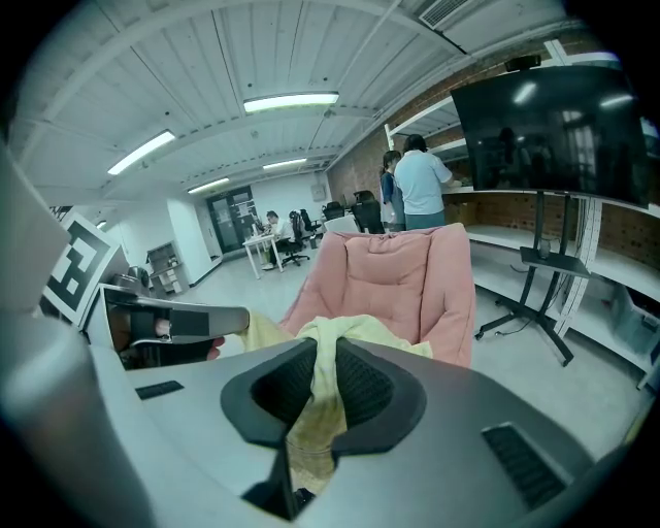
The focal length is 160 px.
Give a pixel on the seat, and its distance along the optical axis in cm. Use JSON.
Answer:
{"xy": [397, 283], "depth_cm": 58.5}

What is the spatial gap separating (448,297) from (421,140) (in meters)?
1.452

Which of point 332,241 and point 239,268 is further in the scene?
point 239,268

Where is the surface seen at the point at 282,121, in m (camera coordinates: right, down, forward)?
(-0.865, -2.562, 2.260)

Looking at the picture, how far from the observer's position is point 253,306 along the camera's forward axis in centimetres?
189.2

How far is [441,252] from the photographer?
0.470m

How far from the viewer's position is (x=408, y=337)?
49.5 cm

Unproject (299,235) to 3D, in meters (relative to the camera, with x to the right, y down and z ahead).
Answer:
(-0.633, -0.516, 3.317)

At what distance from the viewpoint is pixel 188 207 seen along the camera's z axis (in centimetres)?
344.9

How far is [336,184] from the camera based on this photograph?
16.195ft

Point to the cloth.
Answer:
(320, 398)

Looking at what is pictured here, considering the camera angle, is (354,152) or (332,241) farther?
(354,152)

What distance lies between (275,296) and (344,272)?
1.634 m

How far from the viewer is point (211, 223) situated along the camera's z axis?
4404mm

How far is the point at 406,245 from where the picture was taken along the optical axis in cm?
56.8

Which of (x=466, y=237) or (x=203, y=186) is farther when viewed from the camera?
(x=203, y=186)

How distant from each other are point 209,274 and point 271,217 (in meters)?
2.734

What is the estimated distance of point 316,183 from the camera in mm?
4794

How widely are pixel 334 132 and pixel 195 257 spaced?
4830mm
